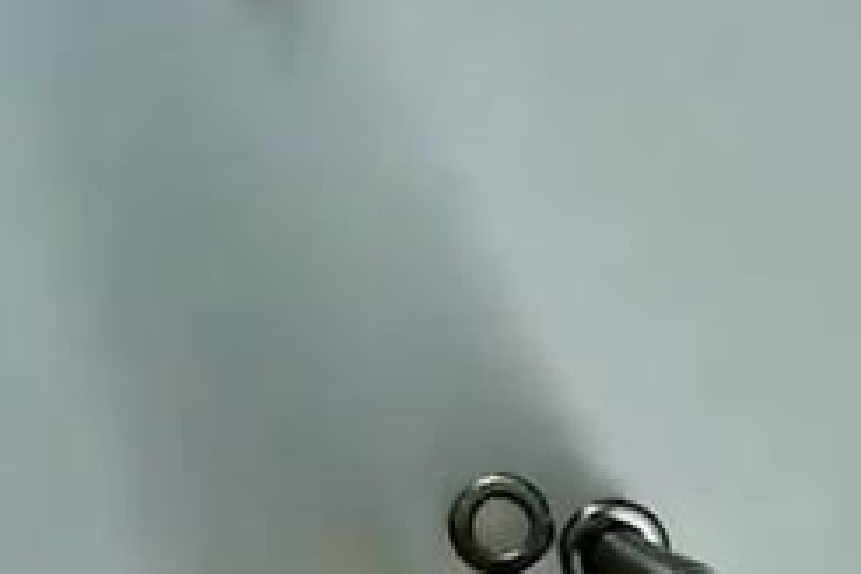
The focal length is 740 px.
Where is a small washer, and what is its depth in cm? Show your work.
Location: (498, 488)
Opposite edges: (464, 562), (538, 488)
Apparent span = sqrt((538 - 464)^2 + (562 - 488)^2) = 105 px
Actual span: about 2.1 cm
Distance = focal length * actual span / apparent span = 740 * 2.1 / 105 = 14.8 cm
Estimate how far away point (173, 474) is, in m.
0.140
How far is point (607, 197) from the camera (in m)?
0.154
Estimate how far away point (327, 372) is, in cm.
14.5
